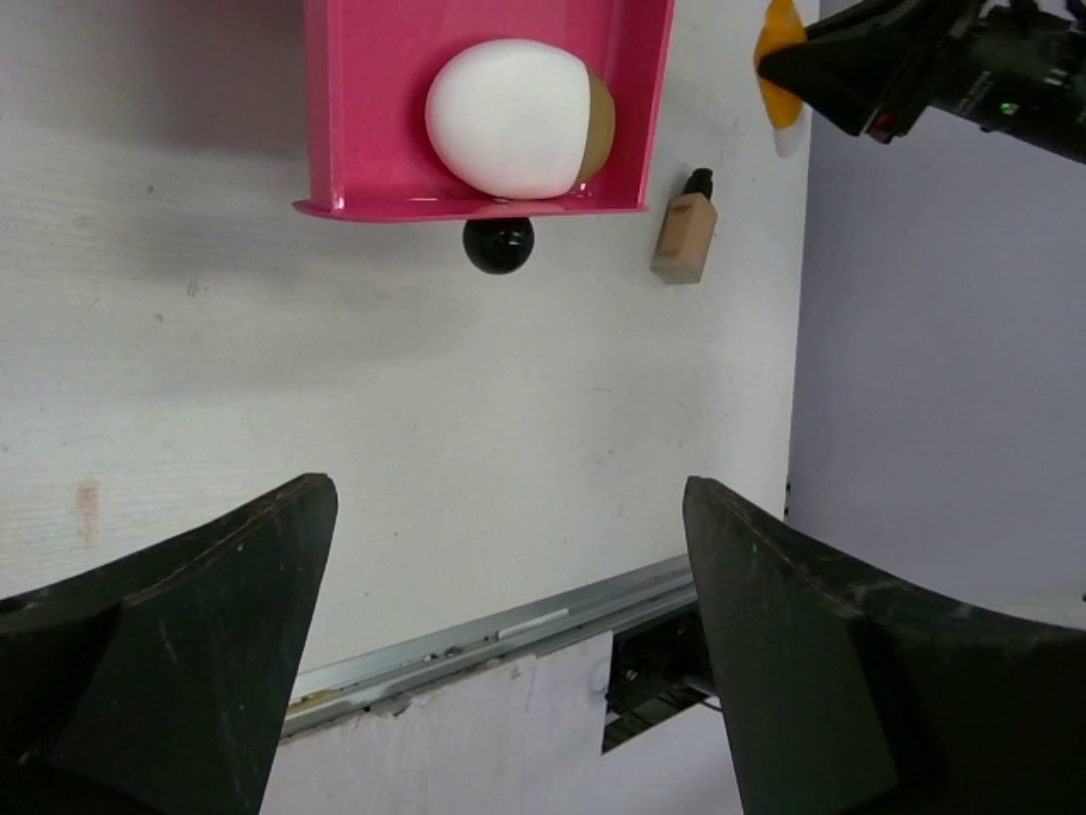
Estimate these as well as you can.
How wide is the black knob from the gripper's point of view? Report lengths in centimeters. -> 2.9
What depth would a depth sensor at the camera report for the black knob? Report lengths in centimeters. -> 27.7
